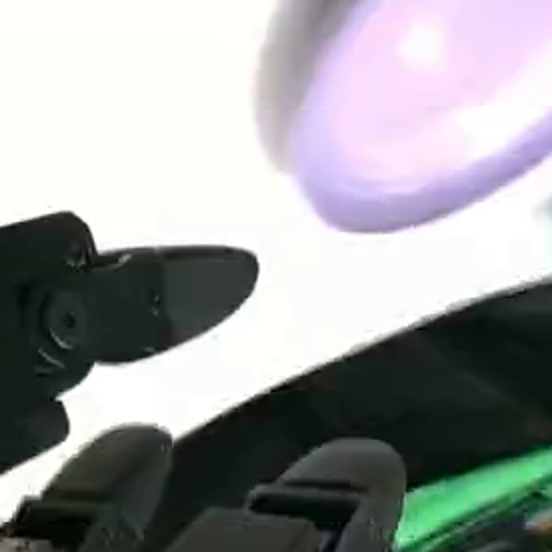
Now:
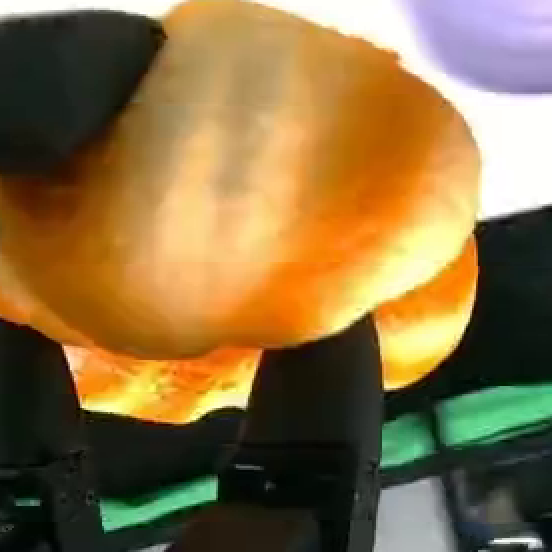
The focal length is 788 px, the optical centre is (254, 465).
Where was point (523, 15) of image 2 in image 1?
[368, 178]
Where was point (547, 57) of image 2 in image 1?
[391, 202]
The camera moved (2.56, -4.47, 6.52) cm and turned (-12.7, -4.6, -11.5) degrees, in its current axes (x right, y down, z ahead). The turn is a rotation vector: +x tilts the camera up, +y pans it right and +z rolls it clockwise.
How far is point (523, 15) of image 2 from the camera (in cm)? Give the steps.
In image 1: (368, 178)
Lens distortion: too large to triangulate
Depth by eye ≈ 25.3 cm
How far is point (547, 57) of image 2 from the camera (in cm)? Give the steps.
In image 1: (391, 202)
Lens distortion: too large to triangulate
Depth by eye ≈ 27.0 cm
